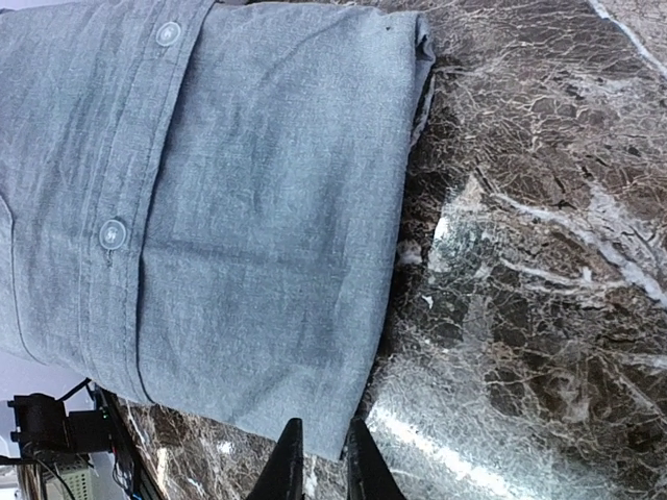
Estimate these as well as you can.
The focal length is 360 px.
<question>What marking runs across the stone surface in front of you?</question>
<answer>The stone surface has pale, branching veins running across it.</answer>
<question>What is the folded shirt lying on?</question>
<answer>A marble-like stone surface</answer>
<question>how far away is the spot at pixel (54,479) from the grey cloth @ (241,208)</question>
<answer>82.5 centimeters</answer>
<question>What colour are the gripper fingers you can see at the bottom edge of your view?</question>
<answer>The gripper fingers are black.</answer>
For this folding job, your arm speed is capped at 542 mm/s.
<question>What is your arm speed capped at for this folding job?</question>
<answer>Your arm speed is capped at 542 mm/s.</answer>
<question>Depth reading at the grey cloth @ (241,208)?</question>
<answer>13.3 centimeters</answer>
